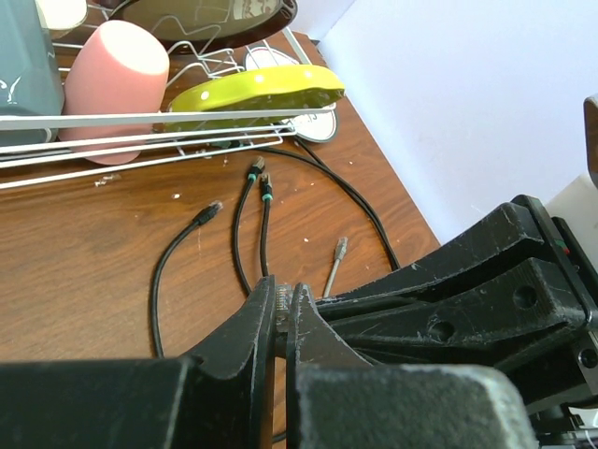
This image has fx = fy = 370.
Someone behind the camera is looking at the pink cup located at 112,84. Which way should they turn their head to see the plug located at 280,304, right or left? right
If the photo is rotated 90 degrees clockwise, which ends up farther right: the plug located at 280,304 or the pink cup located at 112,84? the pink cup
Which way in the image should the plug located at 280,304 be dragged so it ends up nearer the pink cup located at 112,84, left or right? left
